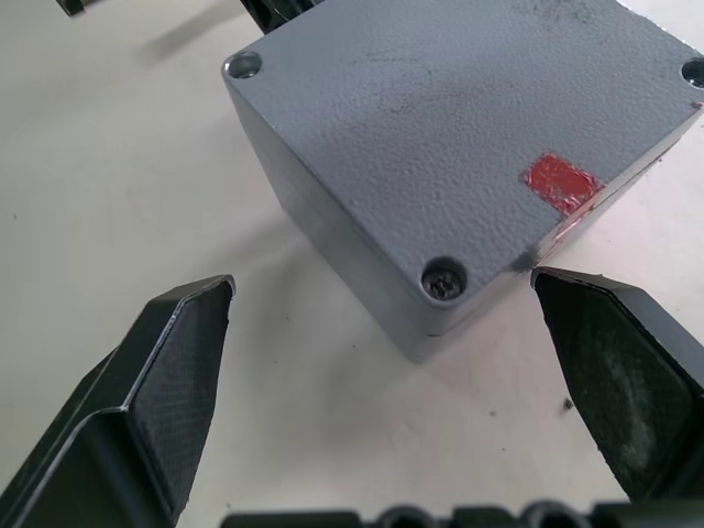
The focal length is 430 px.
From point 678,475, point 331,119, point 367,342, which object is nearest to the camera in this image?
point 678,475

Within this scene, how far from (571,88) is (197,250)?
0.376 ft

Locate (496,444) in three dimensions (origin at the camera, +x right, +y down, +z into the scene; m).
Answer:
(0.038, 0.048, 0.113)

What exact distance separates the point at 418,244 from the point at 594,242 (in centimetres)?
8.6

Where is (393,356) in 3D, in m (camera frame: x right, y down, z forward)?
(0.012, 0.027, 0.125)

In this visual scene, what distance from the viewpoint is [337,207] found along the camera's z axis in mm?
83

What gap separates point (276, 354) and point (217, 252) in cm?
4.0

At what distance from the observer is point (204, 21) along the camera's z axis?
0.18 m

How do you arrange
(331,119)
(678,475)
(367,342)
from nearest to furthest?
(678,475)
(331,119)
(367,342)

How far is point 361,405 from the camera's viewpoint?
4.75 inches

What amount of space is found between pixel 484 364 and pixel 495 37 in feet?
0.27

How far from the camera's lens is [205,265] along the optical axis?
139mm

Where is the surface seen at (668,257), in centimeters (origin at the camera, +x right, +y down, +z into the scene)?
(9.8, -0.1, 13.2)

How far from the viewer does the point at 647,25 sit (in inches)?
3.75

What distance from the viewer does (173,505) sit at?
0.220ft

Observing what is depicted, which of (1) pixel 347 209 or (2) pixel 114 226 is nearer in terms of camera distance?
(1) pixel 347 209

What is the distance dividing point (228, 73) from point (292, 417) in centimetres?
8.9

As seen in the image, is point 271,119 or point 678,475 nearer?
point 678,475

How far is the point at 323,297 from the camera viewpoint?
13.3 centimetres

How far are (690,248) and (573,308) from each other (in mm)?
79

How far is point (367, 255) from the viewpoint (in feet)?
0.29

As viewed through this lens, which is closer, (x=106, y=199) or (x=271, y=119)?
(x=271, y=119)

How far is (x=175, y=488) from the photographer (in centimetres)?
6.8
